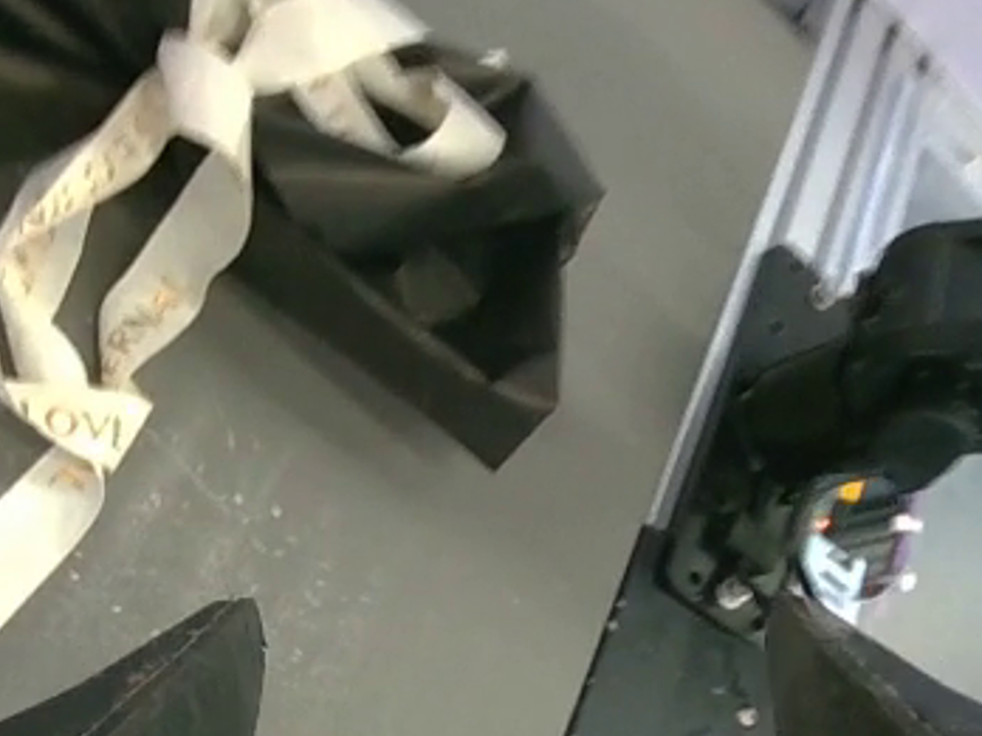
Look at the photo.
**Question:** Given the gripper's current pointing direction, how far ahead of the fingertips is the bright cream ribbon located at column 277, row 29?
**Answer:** 249 millimetres forward.

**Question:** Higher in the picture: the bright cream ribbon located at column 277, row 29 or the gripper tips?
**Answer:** The bright cream ribbon located at column 277, row 29.

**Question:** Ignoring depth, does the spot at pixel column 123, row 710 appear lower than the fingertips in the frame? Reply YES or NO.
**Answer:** YES.

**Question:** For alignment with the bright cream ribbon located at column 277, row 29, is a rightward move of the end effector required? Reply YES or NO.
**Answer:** NO

